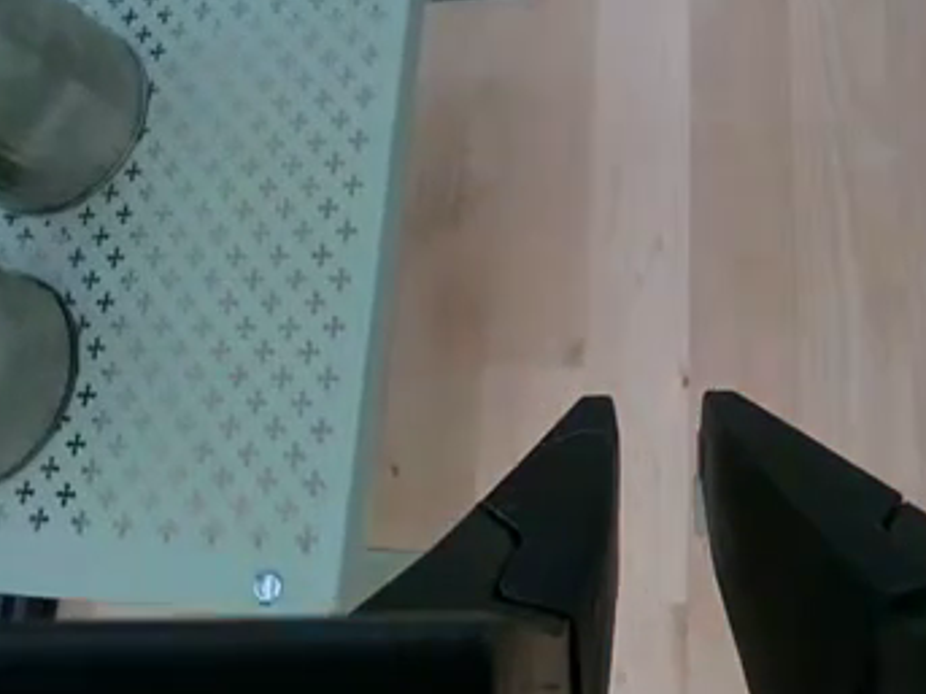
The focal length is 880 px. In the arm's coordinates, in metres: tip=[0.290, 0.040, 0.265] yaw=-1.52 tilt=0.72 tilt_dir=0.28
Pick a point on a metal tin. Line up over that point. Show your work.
Metal tin: at (1, 95)
Going straight down, the gripper lands at: (723, 538)
Offset right in the picture ≈ -0.202 m
Offset up in the picture ≈ 0.119 m
Picture right, in the arm's axes = (cos(yaw), sin(yaw)) = (cos(-1.52), sin(-1.52)) = (0.051, -0.999)
Picture up, in the arm's axes = (-sin(yaw), cos(yaw)) = (0.999, 0.051)
Move = offset right × picture right + offset up × picture up = -0.202 × (0.051, -0.999) + 0.119 × (0.999, 0.051) = (0.109, 0.208) m
New position = tip + move = (0.290, 0.040) + (0.109, 0.208) = (0.399, 0.248) m
Length of the move = √(0.109² + 0.208²) = 0.235 m
Lined up before the move (within 0.02 m)? 0.235 ≥ 0.02, so no
